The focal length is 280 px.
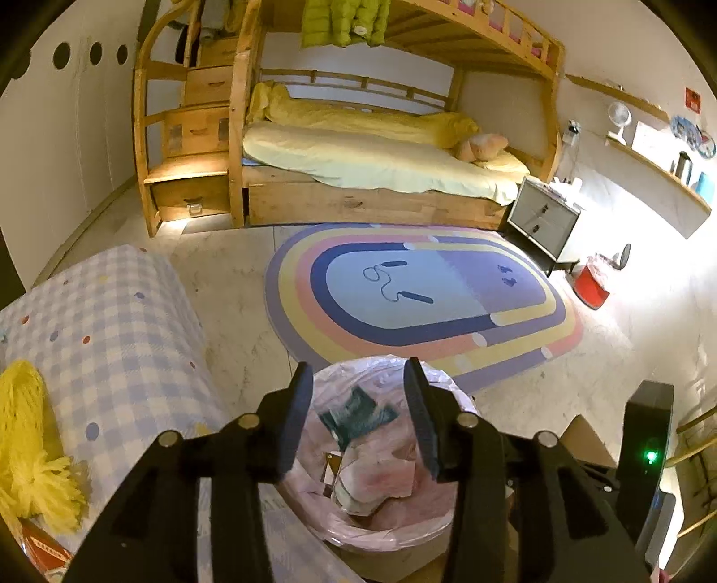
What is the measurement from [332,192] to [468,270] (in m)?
0.689

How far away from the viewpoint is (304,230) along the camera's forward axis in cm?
117.4

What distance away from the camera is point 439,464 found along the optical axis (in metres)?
0.064

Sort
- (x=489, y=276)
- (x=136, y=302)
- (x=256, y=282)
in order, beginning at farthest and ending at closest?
(x=489, y=276) → (x=256, y=282) → (x=136, y=302)

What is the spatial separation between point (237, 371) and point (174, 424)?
1.703 ft

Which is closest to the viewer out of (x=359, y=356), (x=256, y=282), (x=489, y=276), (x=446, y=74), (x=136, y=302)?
(x=136, y=302)

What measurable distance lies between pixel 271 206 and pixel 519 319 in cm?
112.6

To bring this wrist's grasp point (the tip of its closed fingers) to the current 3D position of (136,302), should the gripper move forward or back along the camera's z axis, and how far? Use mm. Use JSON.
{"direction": "forward", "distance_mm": 82}

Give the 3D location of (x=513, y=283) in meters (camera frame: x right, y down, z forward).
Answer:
(0.730, -0.092, 1.140)

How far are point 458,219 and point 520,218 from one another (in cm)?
41.0

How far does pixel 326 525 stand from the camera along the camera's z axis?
20.9cm

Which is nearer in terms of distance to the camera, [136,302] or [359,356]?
[136,302]

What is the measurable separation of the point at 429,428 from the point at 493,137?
2.063 m

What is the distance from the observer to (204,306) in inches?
30.02

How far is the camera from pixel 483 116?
1.853 m

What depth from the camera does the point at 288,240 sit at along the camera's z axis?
1.095 meters

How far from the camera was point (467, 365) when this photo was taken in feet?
2.478

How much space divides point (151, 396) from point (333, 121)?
2.053m

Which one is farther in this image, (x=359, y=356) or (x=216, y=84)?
(x=216, y=84)

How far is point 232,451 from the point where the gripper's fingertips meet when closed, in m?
0.076

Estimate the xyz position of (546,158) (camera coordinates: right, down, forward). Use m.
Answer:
(1.290, -0.985, 1.357)

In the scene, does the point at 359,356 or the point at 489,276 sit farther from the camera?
the point at 489,276

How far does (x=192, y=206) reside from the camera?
43.21 inches

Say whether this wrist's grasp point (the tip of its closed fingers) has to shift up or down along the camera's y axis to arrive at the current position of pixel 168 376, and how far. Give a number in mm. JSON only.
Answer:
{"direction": "down", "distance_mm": 23}

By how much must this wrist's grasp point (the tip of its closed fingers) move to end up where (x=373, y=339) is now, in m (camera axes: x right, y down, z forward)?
(0.047, 0.068, 0.645)

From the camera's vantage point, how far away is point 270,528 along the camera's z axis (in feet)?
0.408

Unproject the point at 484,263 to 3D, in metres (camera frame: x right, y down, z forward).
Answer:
(0.615, -0.195, 1.226)
